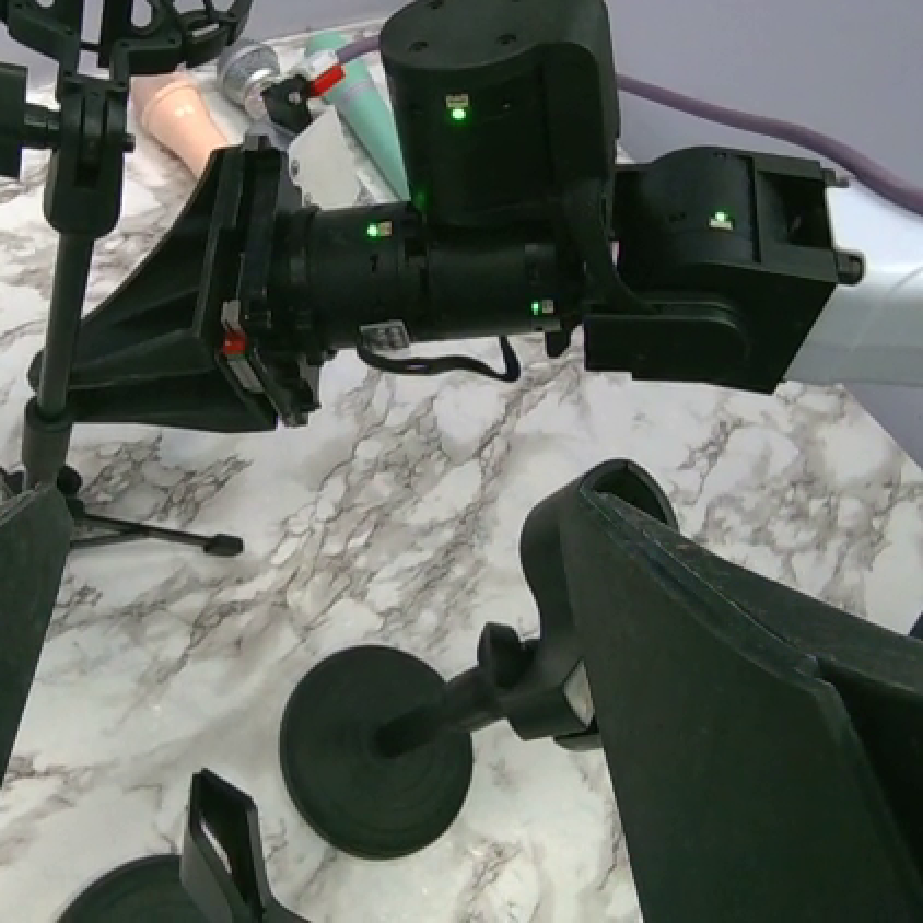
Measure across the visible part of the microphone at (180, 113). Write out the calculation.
Real span: about 4.8 cm
Edge pixels: (154, 139), (201, 93)
Span in the image = sqrt((201 - 154)^2 + (139 - 93)^2) = 66 px
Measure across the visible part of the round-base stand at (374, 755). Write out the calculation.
Real span: about 10.8 cm
Edge pixels: (329, 656), (418, 849)
Span in the image = sqrt((418 - 329)^2 + (849 - 656)^2) = 213 px
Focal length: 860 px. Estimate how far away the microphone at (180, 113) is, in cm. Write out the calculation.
Distance = focal length * real span / span in the image = 860 * 4.8 / 66 = 62.5 cm
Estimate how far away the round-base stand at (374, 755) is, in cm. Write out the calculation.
Distance = focal length * real span / span in the image = 860 * 10.8 / 213 = 43.6 cm
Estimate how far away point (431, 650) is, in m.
0.512
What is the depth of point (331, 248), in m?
0.317
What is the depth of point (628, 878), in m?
0.484
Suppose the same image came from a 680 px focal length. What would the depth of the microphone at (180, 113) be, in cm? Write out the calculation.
Distance = focal length * real span / span in the image = 680 * 4.8 / 66 = 49.5 cm
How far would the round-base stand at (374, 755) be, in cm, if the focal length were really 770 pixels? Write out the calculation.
Distance = focal length * real span / span in the image = 770 * 10.8 / 213 = 39.0 cm
